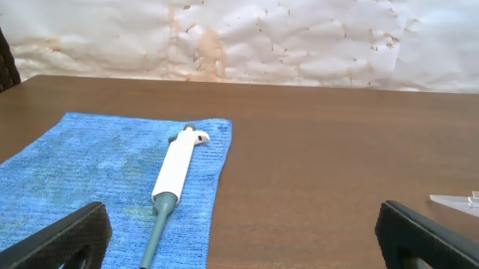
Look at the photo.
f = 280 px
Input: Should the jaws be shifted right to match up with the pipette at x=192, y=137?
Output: No
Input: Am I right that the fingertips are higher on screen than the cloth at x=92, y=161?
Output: No
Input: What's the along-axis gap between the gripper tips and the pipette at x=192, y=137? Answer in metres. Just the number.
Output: 0.26
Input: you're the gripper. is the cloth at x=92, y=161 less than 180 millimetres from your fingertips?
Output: No
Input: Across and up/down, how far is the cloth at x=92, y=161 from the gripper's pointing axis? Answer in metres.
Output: 0.21 left, 0.15 down
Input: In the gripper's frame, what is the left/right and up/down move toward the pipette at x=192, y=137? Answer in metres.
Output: 0.08 left, 0.13 down
